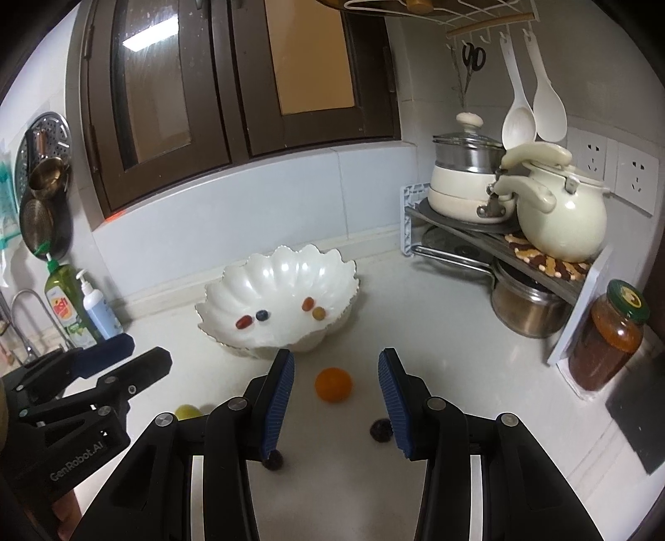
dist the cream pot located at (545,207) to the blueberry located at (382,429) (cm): 30.2
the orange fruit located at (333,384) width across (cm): 4.5
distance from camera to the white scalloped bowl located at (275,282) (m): 0.518
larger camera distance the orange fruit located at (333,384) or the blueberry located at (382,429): orange fruit
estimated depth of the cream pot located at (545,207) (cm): 19.9
